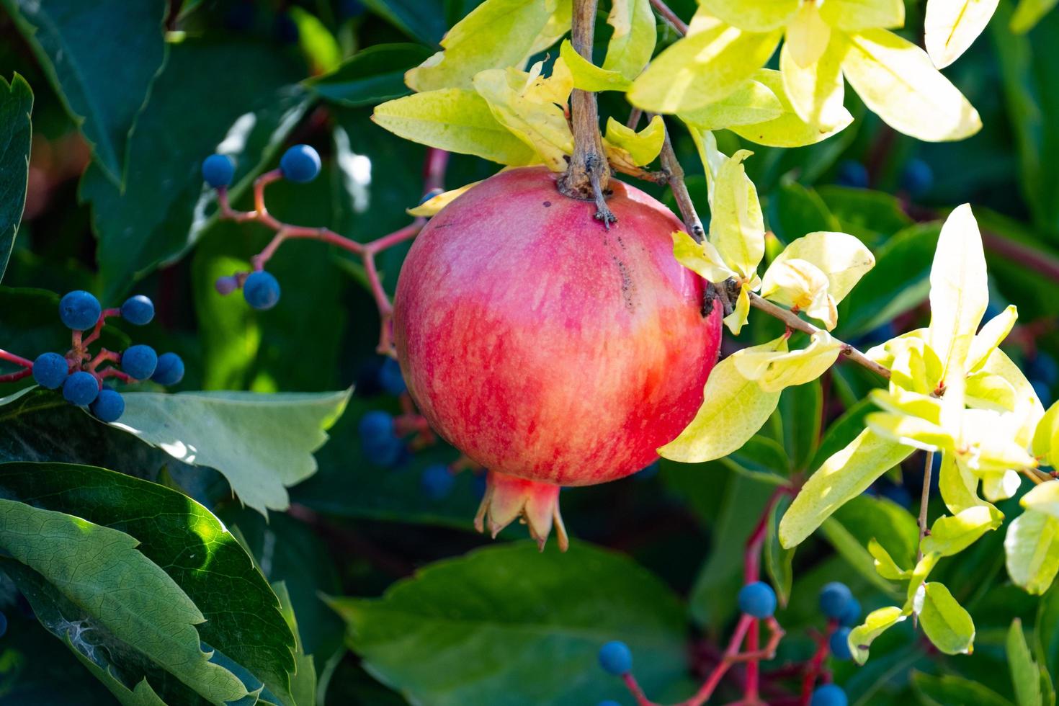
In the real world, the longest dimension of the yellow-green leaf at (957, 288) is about 4 cm.
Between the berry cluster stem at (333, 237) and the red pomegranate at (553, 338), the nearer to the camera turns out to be the red pomegranate.
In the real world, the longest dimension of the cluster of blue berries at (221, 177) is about 4 cm.
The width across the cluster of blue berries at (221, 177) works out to 3 cm.
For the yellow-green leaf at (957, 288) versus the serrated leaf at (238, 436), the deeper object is the serrated leaf.
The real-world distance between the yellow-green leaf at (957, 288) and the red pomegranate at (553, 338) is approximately 9 cm.
